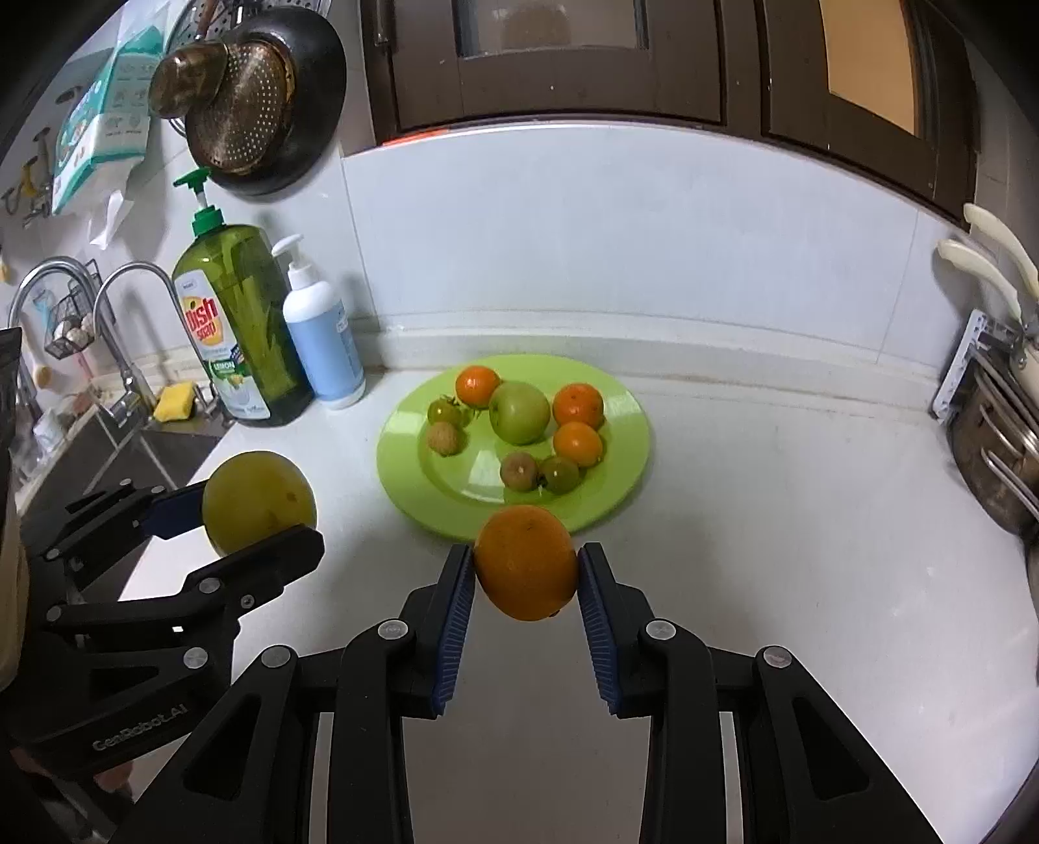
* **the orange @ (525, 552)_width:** 1.1 in.
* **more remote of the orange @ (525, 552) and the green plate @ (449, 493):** The green plate.
